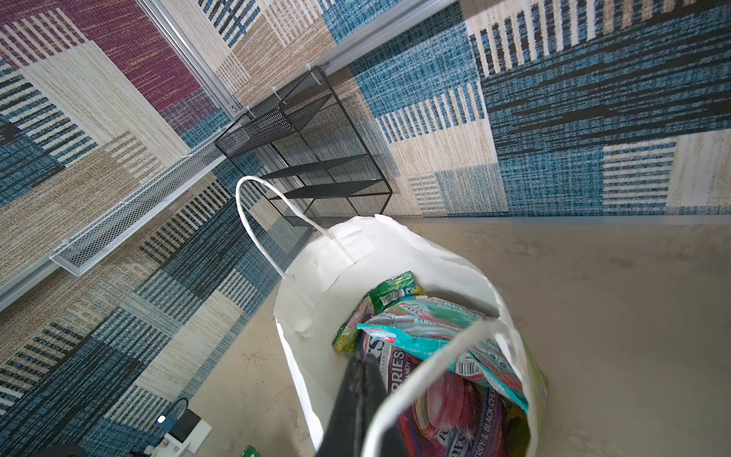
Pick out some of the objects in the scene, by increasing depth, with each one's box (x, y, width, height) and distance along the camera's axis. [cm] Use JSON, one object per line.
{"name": "teal candy bag", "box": [358, 296, 170, 115], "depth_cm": 23.7}
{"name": "white paper bag", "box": [236, 177, 310, 280], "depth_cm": 30.7}
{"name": "green snack bag", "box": [369, 271, 56, 44], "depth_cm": 33.5}
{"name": "white metal mesh tray", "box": [50, 132, 175, 144], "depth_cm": 52.8}

